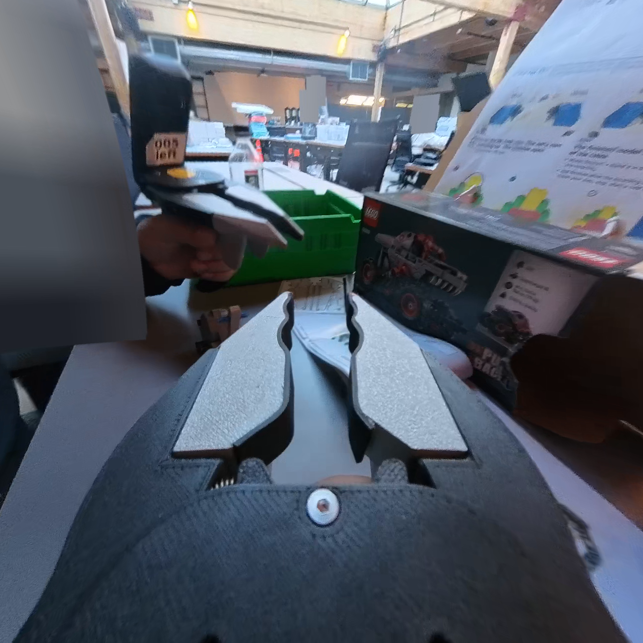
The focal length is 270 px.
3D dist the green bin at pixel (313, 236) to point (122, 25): 699.2 cm
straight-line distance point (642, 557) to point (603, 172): 33.4 cm
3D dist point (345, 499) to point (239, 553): 2.0 cm
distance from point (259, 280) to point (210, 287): 11.8 cm
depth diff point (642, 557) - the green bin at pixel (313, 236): -24.7 cm
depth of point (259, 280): 43.8 cm
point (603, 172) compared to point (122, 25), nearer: point (603, 172)
